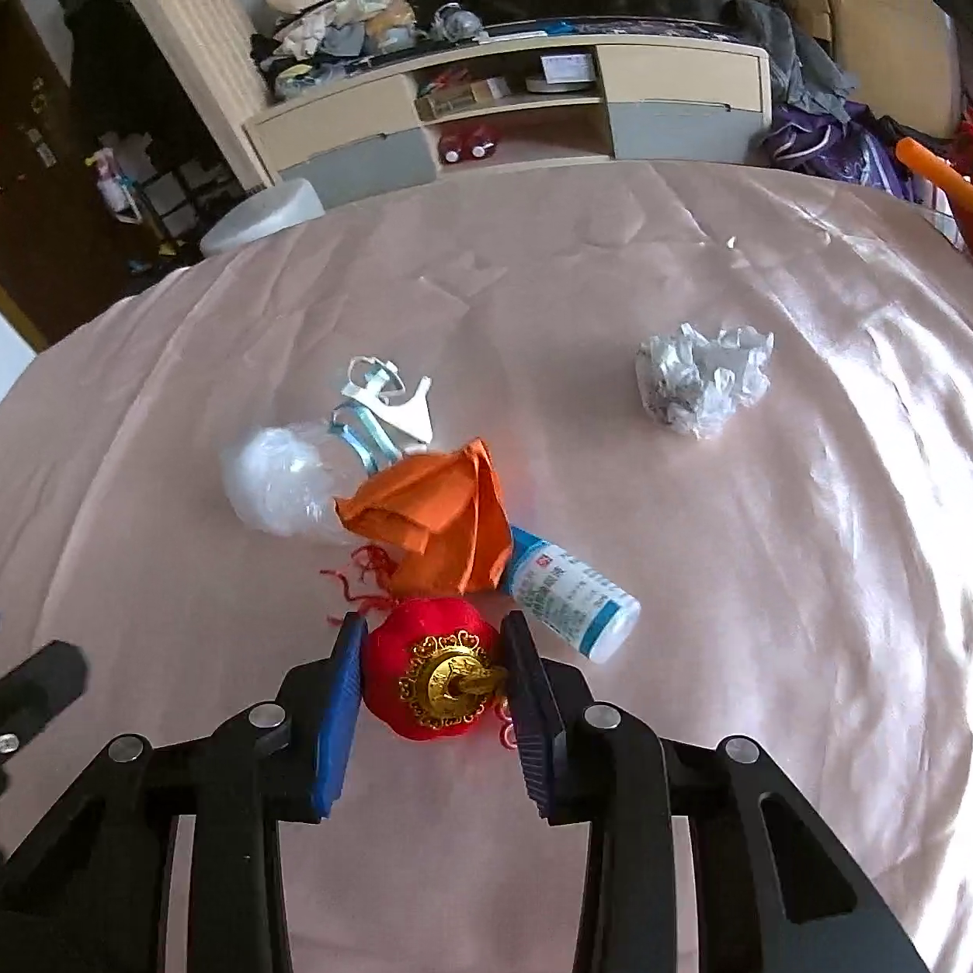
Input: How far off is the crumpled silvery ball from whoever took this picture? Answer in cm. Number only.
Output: 12.5
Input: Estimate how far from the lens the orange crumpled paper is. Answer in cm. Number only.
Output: 11.8
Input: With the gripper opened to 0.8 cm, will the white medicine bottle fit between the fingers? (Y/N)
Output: N.
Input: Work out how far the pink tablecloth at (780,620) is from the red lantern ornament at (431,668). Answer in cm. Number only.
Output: 9.8
